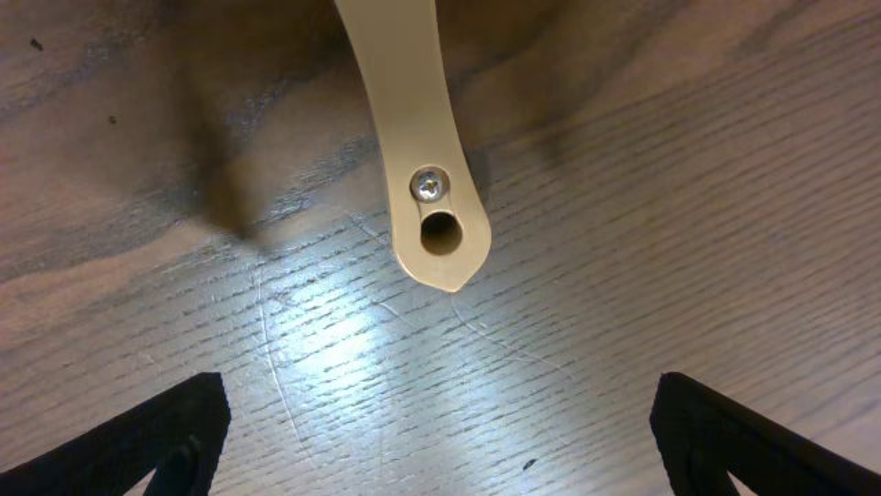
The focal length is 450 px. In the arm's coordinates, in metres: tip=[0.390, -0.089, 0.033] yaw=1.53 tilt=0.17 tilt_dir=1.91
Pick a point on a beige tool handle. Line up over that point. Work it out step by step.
Beige tool handle: at (442, 234)
Going straight down, the gripper lands at: (413, 309)
Error right in the image ≈ 0.007 m
Error up in the image ≈ 0.028 m
Image right, in the arm's axes = (cos(yaw), sin(yaw)) = (cos(1.53), sin(1.53)) = (0.041, 0.999)
Image up, in the arm's axes = (-sin(yaw), cos(yaw)) = (-0.999, 0.041)
Move = error right · image right + error up · image up = 0.007 · (0.041, 0.999) + 0.028 · (-0.999, 0.041) = (-0.028, 0.008) m
Goal = tip + move = (0.390, -0.089) + (-0.028, 0.008) = (0.362, -0.081) m
Distance to move = √((-0.028)² + 0.008²) = 0.029 m
Lined up already (within 0.02 m)? 0.029 ≥ 0.02, so no
